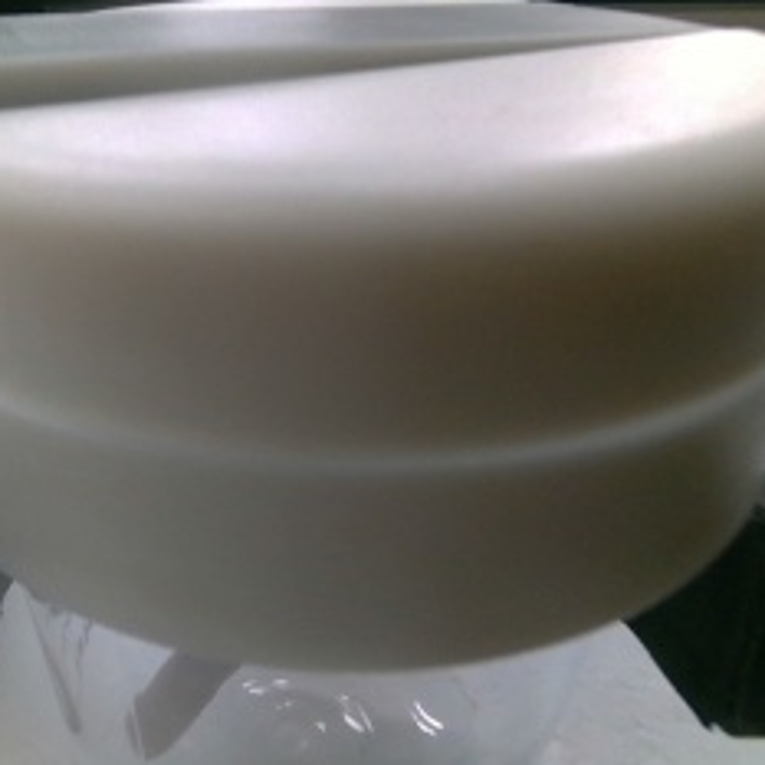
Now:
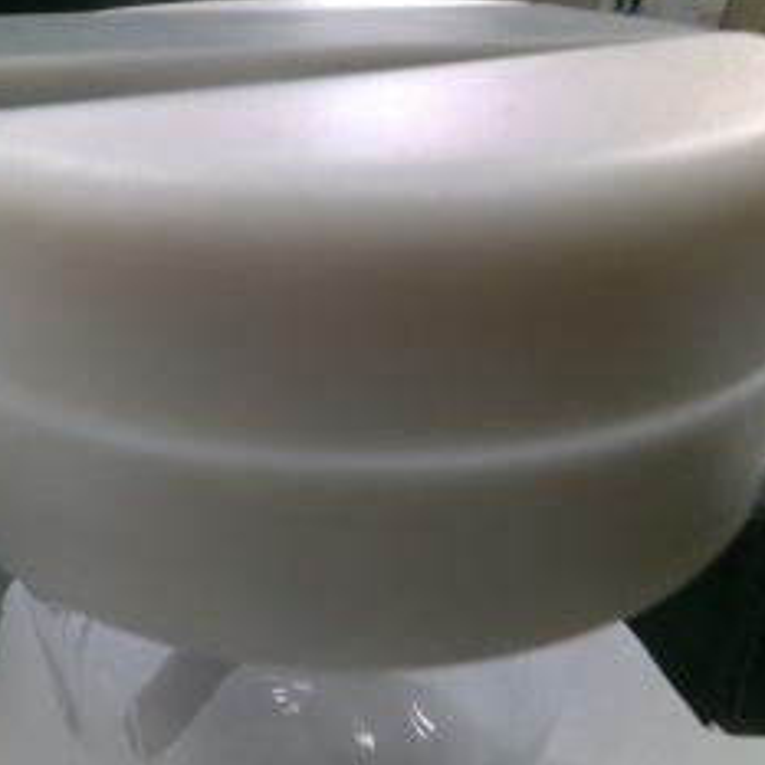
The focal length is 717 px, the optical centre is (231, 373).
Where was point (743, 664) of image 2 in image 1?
on the gripper
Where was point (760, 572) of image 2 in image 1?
on the gripper
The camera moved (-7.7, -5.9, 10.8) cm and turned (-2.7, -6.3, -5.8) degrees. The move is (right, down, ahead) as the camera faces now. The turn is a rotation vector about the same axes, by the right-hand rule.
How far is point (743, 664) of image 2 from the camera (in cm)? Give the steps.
Same point in image 1: it moves with the camera, so can't triangulate
Estimated depth ≈ 7.3 cm
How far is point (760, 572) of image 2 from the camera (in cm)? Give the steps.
Same point in image 1: it moves with the camera, so can't triangulate
Estimated depth ≈ 7.0 cm
